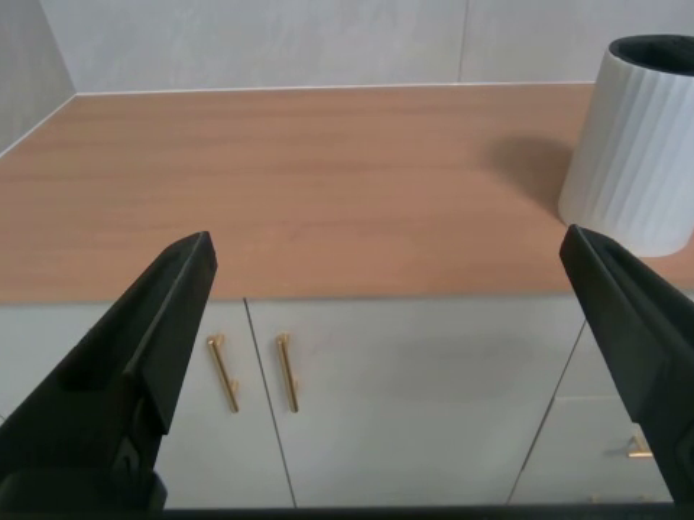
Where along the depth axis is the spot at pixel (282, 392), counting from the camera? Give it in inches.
25.6 in.
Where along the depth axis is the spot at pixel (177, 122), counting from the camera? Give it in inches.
33.7 in.
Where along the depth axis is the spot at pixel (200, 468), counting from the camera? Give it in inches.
32.3 in.
